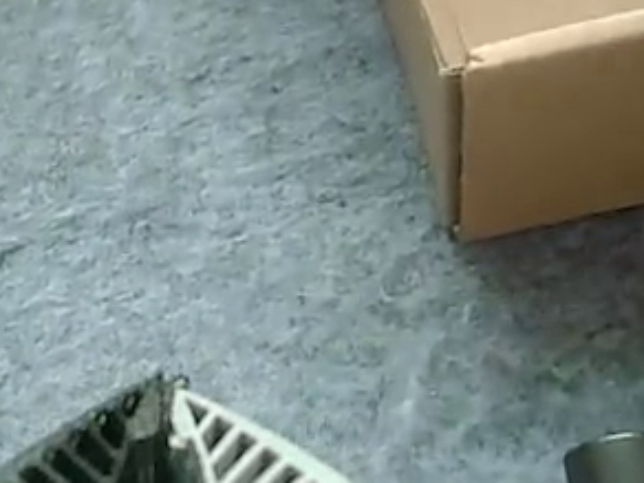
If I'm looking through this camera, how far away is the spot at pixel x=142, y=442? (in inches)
4.5

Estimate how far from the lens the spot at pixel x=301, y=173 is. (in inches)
8.1

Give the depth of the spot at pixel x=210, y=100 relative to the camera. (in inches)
8.6

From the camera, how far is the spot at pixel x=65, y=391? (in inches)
7.5

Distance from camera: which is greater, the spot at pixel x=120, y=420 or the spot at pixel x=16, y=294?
spot at pixel x=16, y=294

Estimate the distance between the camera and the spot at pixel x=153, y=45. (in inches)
9.0

